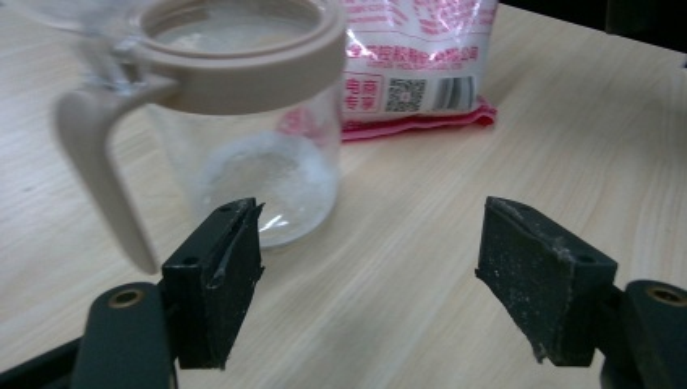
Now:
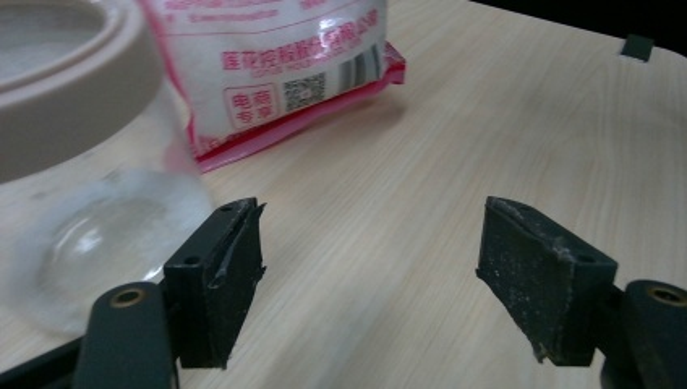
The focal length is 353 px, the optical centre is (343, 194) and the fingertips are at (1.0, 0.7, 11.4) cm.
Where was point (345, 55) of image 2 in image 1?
[446, 73]
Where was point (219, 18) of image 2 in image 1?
[358, 20]
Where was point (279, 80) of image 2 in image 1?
[388, 74]
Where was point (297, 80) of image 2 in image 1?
[402, 79]
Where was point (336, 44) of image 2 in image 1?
[441, 60]
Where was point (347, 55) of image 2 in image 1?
[448, 74]
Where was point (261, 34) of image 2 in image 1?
[385, 33]
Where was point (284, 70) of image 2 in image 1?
[394, 66]
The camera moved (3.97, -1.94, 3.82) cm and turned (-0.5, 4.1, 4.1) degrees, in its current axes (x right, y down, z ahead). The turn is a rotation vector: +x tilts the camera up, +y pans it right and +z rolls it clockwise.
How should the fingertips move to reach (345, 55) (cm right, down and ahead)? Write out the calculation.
Same point in image 1: (446, 73)
Lens distortion: small
Corrected for the turn = (446, 73) rotated by (0.5, -4.1, -4.1) degrees = (411, 66)
Parallax in x = 411 - 345 = 66 px
Pixels from centre = 411 - 343 = 68 px
Depth = (focal length * move right - pixels from centre * move ahead) / parallax = (353 * 3.97 - 68 * 3.82) / 66 = (1401.41 - 259.76) / 66 = 1141.65 / 66 = 17.3 cm
Right of the camera = (x - centre x) * depth / focal length = (345 - 343) * 17.3 / 353 = 0.1 cm
Down from the camera = (y - centre y) * depth / focal length = (55 - 194) * 17.3 / 353 = -6.8 cm
From the fingertips = (right, down, depth) - fingertips = (0.1, -6.8, 17.3) - (1.0, 0.7, 11.4) = (-0.9, -7.5, 5.9) cm
Would the fingertips close on that exact spot? no
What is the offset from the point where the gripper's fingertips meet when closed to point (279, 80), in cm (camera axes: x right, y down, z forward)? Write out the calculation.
Same point in image 1: (388, 74)
Lens distortion: small
Corrected for the turn = (388, 74) rotated by (0.5, -4.1, -4.1) degrees = (354, 69)
Parallax in x = 354 - 279 = 75 px
Pixels from centre = 354 - 343 = 11 px
Depth = (focal length * move right - pixels from centre * move ahead) / parallax = (353 * 3.97 - 11 * 3.82) / 75 = (1401.41 - 42.02) / 75 = 1359.39 / 75 = 18.1 cm
Right of the camera = (x - centre x) * depth / focal length = (279 - 343) * 18.1 / 353 = -3.3 cm
Down from the camera = (y - centre y) * depth / focal length = (80 - 194) * 18.1 / 353 = -5.8 cm
From the fingertips = (right, down, depth) - fingertips = (-3.3, -5.8, 18.1) - (1.0, 0.7, 11.4) = (-4.3, -6.5, 6.7) cm
Would the fingertips close on that exact spot? no
